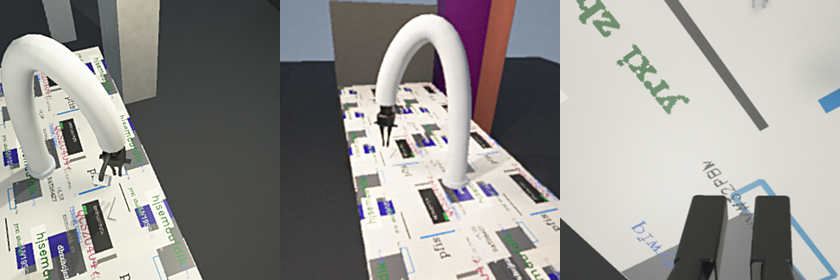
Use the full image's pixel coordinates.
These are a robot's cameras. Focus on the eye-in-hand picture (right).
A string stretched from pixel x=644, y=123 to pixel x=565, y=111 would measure 3 cm.
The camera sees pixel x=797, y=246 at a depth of 23 cm.
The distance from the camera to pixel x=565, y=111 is 21 cm.
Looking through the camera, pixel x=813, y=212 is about 21 cm away.
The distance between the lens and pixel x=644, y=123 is 20 cm.
